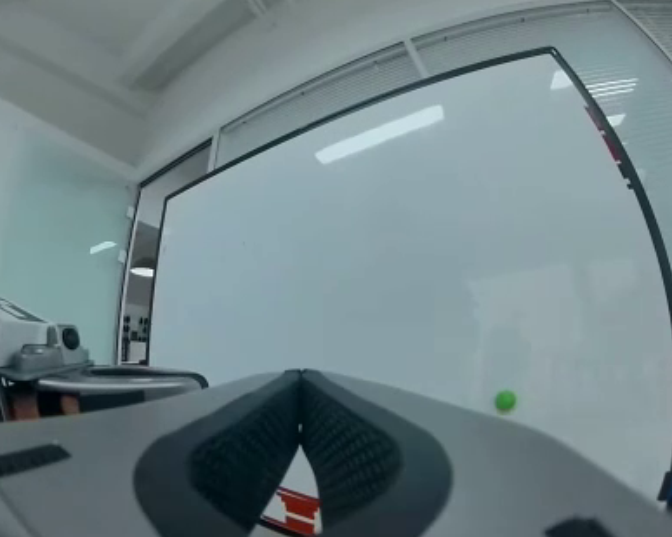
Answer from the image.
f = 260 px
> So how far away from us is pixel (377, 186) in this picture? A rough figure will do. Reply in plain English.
Roughly 0.50 m from the viewpoint.
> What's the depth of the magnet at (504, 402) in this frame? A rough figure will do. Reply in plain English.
Roughly 0.35 m.
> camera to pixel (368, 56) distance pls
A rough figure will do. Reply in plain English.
Roughly 1.00 m from the viewpoint.
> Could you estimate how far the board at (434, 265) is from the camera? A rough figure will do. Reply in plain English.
About 0.43 m from the camera.
